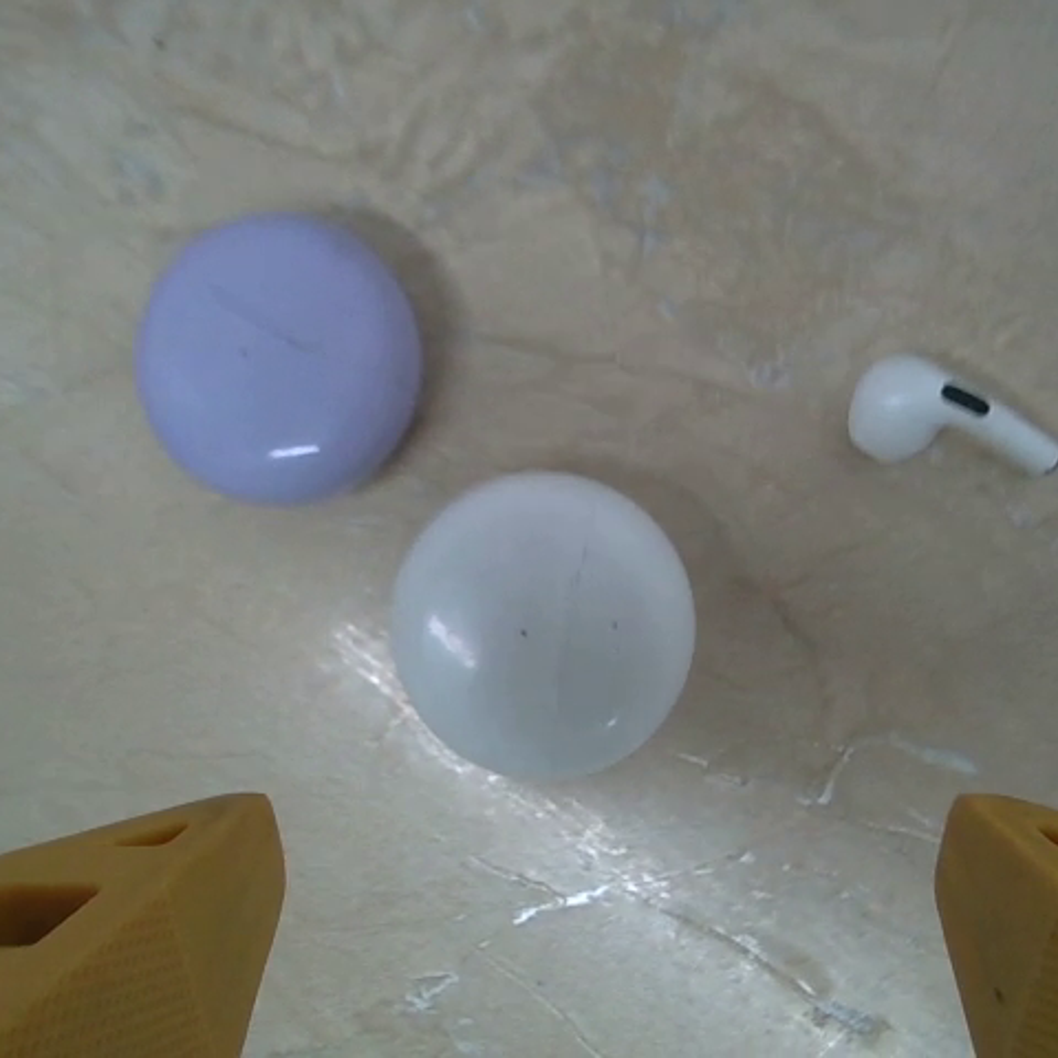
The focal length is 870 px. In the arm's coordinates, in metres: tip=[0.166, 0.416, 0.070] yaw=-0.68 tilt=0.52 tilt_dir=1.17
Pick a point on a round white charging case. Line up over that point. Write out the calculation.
Round white charging case: at (543, 620)
Going straight down, the gripper lands at: (653, 749)
Gap right in the picture ≈ -0.016 m
Gap up in the picture ≈ 0.020 m
Picture right, in the arm's axes = (cos(yaw), sin(yaw)) = (cos(-0.68), sin(-0.68)) = (0.778, -0.629)
Picture up, in the arm's axes = (-sin(yaw), cos(yaw)) = (0.629, 0.778)
Move = gap right × picture right + gap up × picture up = -0.016 × (0.778, -0.629) + 0.020 × (0.629, 0.778) = (0.000, 0.026) m
Target = tip + move = (0.166, 0.416) + (0.000, 0.026) = (0.166, 0.442) m
Distance to move = √(0.000² + 0.026²) = 0.026 m
Lined up already (within 0.02 m)? 0.026 ≥ 0.02, so no
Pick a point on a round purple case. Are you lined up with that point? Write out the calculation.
Round purple case: at (281, 353)
Going straight down, the gripper lands at: (653, 749)
Gap right in the picture ≈ -0.060 m
Gap up in the picture ≈ 0.062 m
Picture right, in the arm's axes = (cos(yaw), sin(yaw)) = (cos(-0.68), sin(-0.68)) = (0.778, -0.629)
Picture up, in the arm's axes = (-sin(yaw), cos(yaw)) = (0.629, 0.778)
Move = gap right × picture right + gap up × picture up = -0.060 × (0.778, -0.629) + 0.062 × (0.629, 0.778) = (-0.008, 0.086) m
Target = tip + move = (0.166, 0.416) + (-0.008, 0.086) = (0.158, 0.502) m
Distance to move = √((-0.008)² + 0.086²) = 0.086 m
Lined up (within 0.02 m)? 0.086 ≥ 0.02, so no
